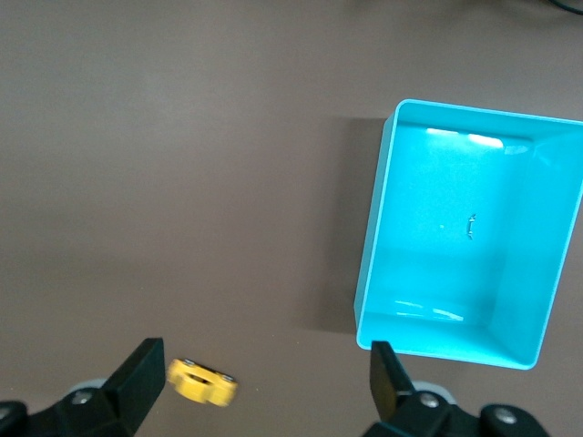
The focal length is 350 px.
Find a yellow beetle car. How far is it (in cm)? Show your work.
Position in the image: (199, 382)
Edge pixels: (193, 400), (206, 367)
Size in pixels = sqrt((206 - 193)^2 + (400 - 367)^2) = 35 px
Real size: about 5.7 cm
Depth = focal length * real size / size in pixels = 350 * 5.7 / 35 = 57.0 cm
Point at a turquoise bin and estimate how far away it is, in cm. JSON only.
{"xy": [476, 195], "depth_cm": 52.9}
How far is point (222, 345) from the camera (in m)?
0.58
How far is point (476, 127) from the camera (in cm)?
49.2
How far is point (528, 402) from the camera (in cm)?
58.3
